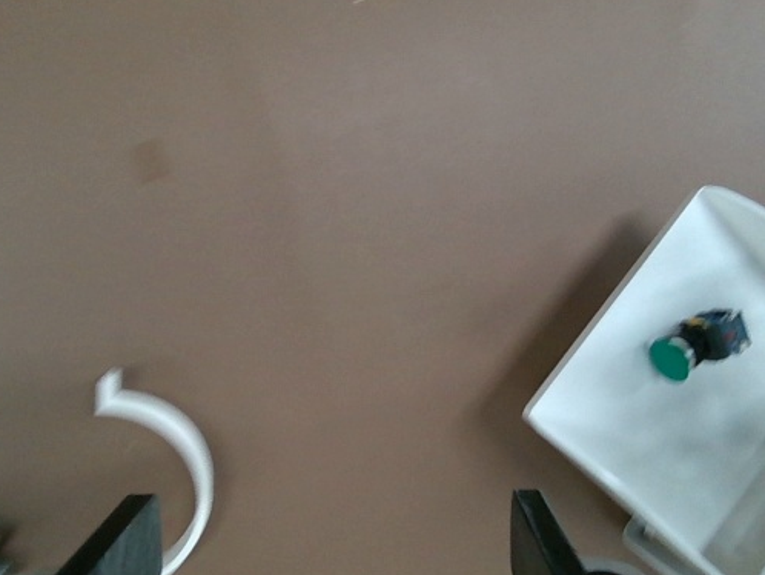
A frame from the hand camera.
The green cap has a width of 3.5 cm.
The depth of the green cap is 50.2 cm.
